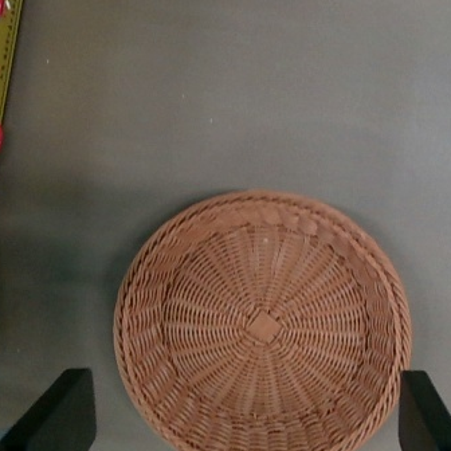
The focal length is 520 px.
**Question:** my fingertips and the basket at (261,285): how far apart, in centimeters? Tell me briefly.
**Answer:** Close to 38.0 cm.

